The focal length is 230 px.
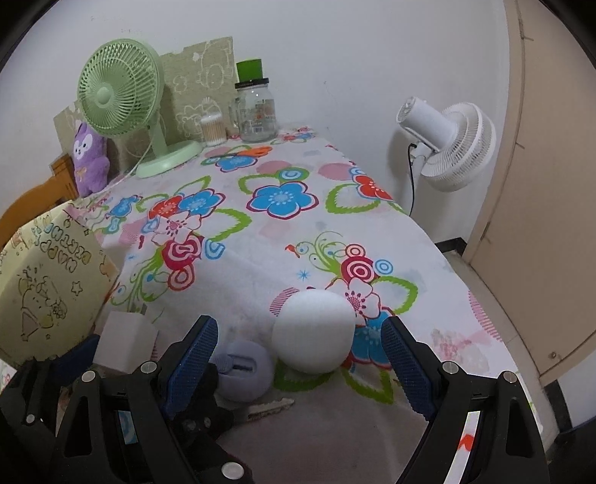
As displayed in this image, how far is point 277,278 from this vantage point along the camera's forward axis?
6.98 inches

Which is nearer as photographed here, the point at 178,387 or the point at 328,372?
the point at 178,387

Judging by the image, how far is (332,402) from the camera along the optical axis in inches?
4.10

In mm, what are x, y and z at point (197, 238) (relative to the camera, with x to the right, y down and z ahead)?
(-103, -5, 224)

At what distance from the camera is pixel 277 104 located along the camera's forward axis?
1.783 ft

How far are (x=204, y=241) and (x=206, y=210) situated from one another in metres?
0.06

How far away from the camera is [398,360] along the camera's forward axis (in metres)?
0.09

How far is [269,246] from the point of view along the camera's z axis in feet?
0.68

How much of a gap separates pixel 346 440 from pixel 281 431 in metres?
0.04

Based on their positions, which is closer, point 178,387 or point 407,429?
point 178,387

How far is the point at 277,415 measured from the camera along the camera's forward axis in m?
0.10

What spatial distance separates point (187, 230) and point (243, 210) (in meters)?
0.07

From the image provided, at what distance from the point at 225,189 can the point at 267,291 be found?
18.6cm

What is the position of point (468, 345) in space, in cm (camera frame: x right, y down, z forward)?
(11.5, 6.7, 11.5)

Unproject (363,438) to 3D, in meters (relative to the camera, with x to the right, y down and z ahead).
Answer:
(0.034, 0.101, 0.085)

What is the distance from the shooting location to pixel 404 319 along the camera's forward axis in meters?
0.14

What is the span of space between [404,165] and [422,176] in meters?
0.17

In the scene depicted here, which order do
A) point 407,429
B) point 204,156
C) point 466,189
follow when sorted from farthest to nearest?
point 466,189 > point 204,156 > point 407,429

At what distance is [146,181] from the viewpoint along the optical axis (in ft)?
1.29

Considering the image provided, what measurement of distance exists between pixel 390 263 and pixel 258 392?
0.448 ft

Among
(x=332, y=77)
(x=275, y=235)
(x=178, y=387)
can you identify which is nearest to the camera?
(x=178, y=387)

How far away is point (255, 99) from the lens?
16.01 inches
